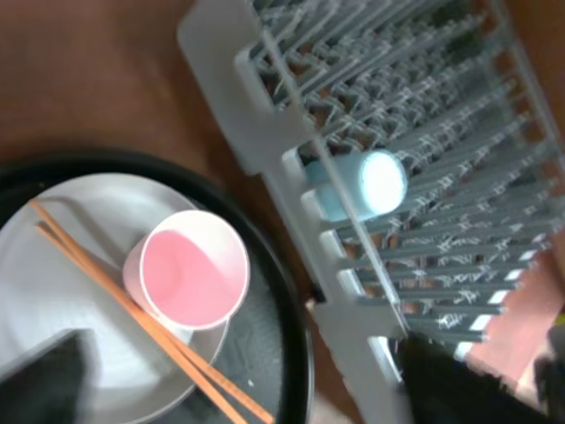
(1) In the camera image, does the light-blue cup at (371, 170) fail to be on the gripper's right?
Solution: no
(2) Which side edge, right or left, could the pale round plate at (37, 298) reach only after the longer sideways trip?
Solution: right
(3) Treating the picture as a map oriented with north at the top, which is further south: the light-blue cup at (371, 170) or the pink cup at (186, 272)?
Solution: the pink cup
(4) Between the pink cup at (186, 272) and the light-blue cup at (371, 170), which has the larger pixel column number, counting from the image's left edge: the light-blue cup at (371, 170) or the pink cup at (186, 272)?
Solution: the light-blue cup
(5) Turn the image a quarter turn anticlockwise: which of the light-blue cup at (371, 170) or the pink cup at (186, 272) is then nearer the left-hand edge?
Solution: the light-blue cup
